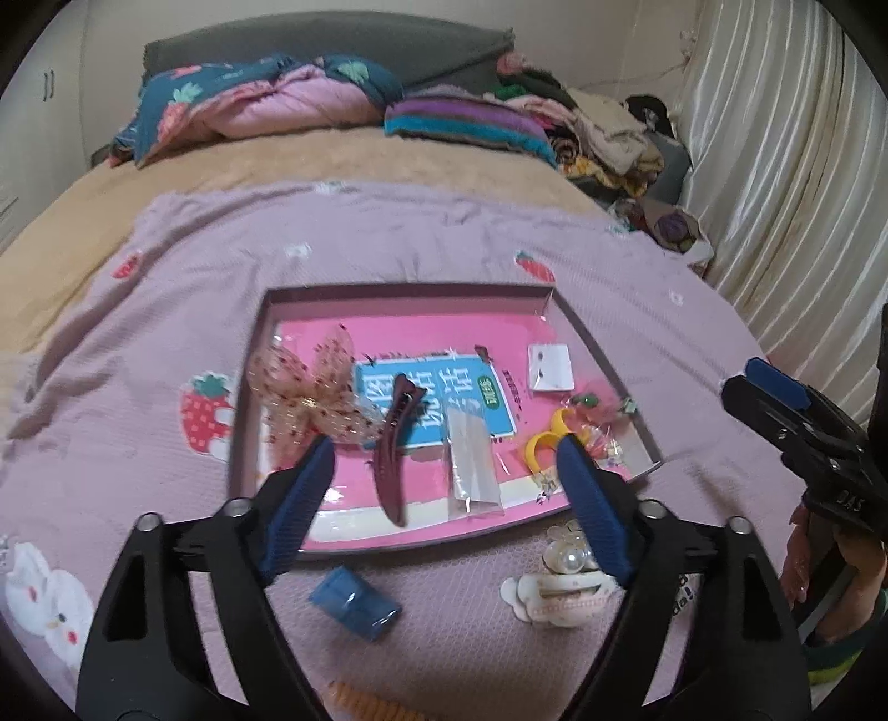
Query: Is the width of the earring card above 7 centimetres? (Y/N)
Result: N
